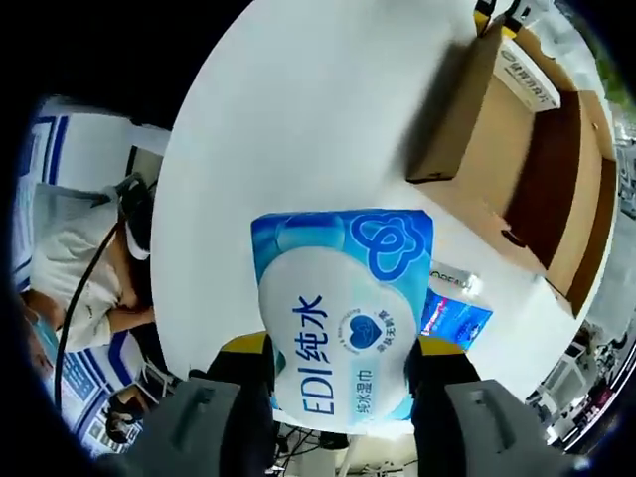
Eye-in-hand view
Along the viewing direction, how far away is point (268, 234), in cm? 7.4 centimetres
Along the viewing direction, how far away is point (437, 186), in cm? 13.9 centimetres
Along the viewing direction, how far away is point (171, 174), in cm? 19.3 centimetres
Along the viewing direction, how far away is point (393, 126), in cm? 18.2 centimetres
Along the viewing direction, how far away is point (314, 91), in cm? 17.4 centimetres
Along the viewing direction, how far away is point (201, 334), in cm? 24.9 centimetres
